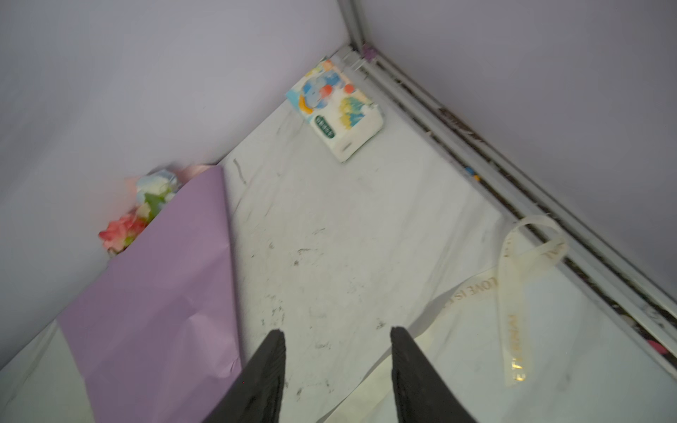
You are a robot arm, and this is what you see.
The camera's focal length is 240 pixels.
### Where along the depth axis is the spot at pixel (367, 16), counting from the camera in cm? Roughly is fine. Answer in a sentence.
As far as I can tell, the spot at pixel (367, 16) is 42 centimeters from the camera.

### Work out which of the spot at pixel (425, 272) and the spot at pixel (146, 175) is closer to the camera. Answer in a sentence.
Of the spot at pixel (425, 272) and the spot at pixel (146, 175), the one in front from the camera's view is the spot at pixel (425, 272).

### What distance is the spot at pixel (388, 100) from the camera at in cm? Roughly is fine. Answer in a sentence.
Along the camera's viewing axis, the spot at pixel (388, 100) is 40 centimeters out.

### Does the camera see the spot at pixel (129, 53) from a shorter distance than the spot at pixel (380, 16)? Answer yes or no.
Yes.

